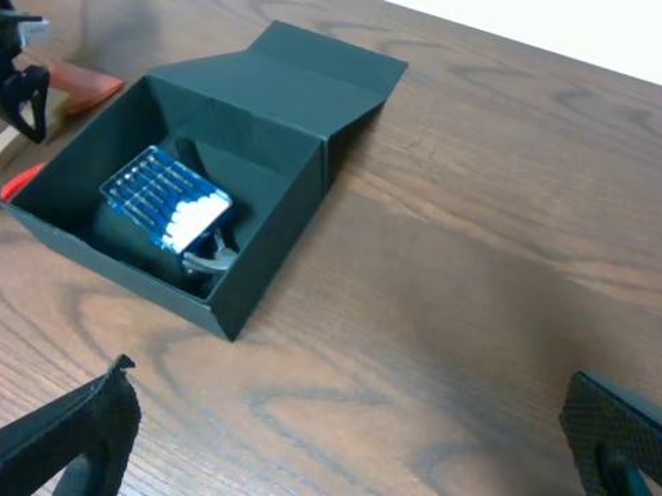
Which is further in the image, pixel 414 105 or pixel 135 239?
pixel 414 105

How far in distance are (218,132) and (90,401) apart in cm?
41.7

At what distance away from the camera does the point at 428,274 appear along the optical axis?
0.421 metres

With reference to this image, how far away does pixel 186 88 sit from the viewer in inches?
17.05

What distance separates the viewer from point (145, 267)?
1.376 feet

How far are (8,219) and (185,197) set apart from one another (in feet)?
0.600

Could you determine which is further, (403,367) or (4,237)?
(4,237)

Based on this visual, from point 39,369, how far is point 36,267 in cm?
10.0

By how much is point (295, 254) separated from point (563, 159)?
0.324 meters

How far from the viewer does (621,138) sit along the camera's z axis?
20.32 inches

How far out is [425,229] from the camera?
0.448m

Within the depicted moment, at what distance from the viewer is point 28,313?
398mm

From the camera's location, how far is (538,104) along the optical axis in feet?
1.787

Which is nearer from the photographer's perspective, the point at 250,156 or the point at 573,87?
the point at 250,156

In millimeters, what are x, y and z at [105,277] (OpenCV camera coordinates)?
(-206, 27, 415)

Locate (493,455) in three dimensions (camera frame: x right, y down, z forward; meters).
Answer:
(0.126, 0.161, 0.342)

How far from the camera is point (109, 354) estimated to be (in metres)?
0.380
